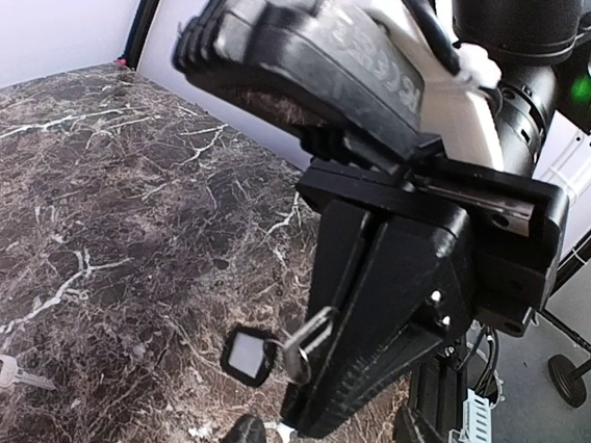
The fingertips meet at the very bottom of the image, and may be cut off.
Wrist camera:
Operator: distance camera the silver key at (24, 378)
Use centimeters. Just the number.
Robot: 17.6
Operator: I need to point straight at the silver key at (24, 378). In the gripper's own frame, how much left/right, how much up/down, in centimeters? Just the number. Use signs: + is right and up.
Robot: [-21.2, -7.4]
